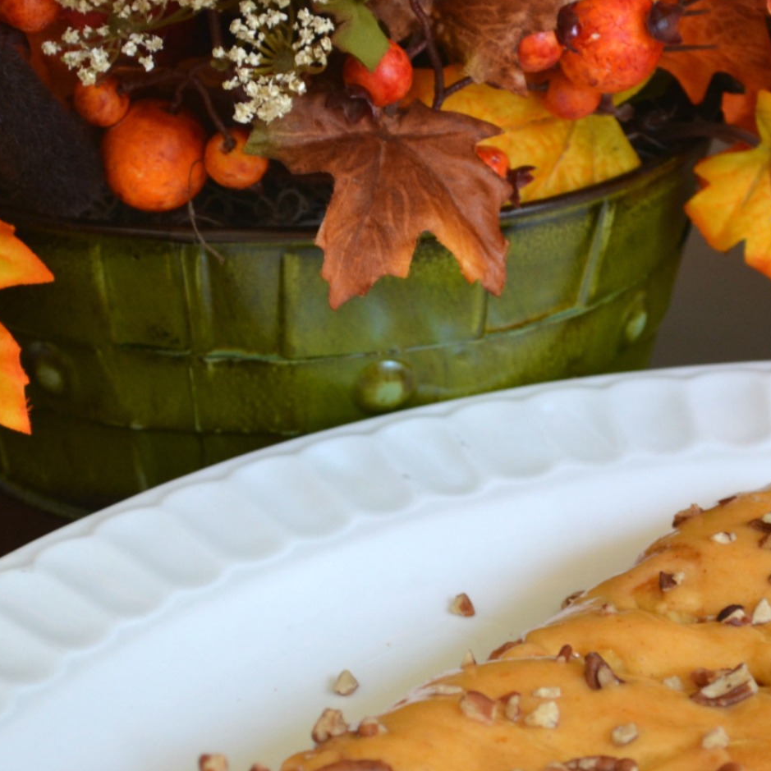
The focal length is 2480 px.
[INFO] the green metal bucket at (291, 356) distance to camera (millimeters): 622
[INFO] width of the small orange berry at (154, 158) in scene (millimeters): 25
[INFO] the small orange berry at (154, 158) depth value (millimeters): 563
